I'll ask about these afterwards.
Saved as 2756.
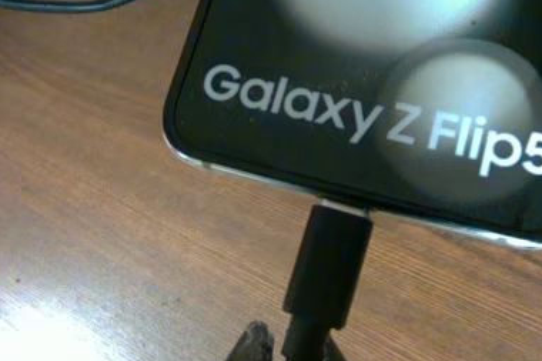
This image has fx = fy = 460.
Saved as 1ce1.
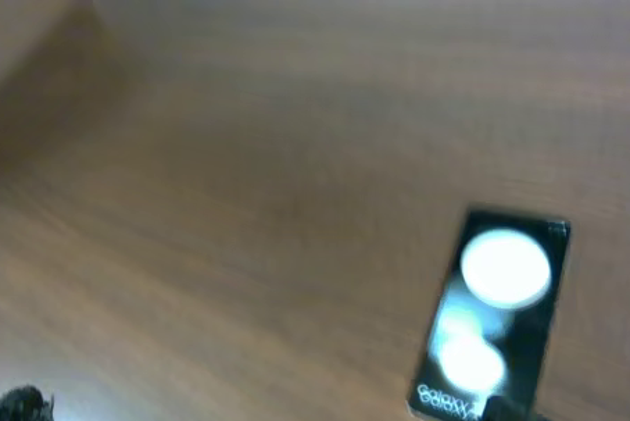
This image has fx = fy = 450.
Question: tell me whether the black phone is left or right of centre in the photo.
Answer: Right.

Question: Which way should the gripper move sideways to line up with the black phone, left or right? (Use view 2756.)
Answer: Right.

